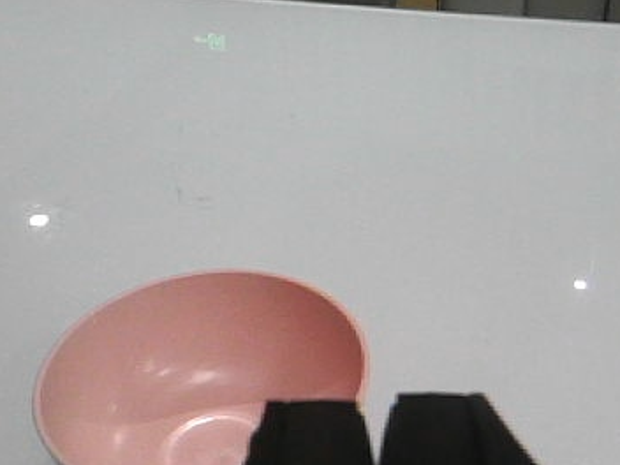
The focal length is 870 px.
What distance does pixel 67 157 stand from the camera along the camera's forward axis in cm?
63.1

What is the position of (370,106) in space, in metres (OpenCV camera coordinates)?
(0.048, -0.100, 0.686)

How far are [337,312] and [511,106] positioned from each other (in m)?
0.354

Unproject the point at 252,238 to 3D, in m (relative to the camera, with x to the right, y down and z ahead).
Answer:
(-0.035, 0.004, 0.538)

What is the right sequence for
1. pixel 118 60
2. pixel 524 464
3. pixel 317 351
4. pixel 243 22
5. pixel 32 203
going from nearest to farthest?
pixel 524 464
pixel 317 351
pixel 32 203
pixel 118 60
pixel 243 22

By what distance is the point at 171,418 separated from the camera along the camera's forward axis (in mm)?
397

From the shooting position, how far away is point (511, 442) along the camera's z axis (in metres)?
0.100

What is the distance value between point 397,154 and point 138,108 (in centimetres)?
21.7

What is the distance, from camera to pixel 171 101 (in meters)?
0.704

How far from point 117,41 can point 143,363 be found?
490 mm

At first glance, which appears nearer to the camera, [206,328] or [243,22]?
[206,328]

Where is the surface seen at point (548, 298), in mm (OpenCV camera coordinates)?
(133, 37, 477)

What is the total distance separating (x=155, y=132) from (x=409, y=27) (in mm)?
292

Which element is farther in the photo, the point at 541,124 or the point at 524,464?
the point at 541,124

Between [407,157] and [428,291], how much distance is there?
15.6 centimetres

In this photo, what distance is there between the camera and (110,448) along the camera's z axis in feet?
1.237

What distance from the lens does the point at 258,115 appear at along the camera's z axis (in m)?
0.681

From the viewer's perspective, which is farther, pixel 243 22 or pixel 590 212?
pixel 243 22

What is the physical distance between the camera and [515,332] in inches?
17.96

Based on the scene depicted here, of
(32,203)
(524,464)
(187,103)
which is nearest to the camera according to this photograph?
(524,464)

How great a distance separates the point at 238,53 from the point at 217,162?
0.198m

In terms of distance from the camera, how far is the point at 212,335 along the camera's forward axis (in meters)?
0.412

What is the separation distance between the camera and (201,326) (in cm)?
41.1
